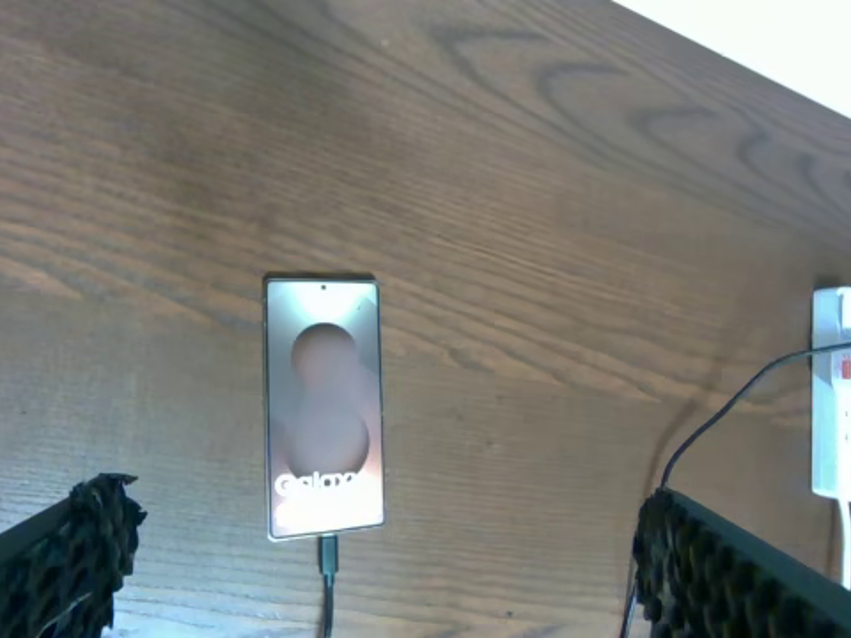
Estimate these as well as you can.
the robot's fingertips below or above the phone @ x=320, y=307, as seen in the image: Below.
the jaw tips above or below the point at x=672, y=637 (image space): Above.
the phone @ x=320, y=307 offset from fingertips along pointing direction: 270 mm.
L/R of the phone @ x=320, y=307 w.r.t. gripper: Left.
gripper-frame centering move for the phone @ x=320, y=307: 43 mm left / 86 mm down.
